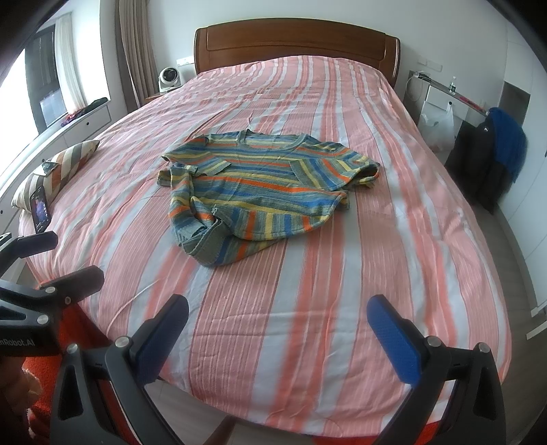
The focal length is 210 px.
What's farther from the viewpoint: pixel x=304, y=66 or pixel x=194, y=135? pixel x=304, y=66
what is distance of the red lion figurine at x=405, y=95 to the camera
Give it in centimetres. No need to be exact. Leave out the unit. Red lion figurine not found
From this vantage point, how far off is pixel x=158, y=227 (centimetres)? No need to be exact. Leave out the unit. 30
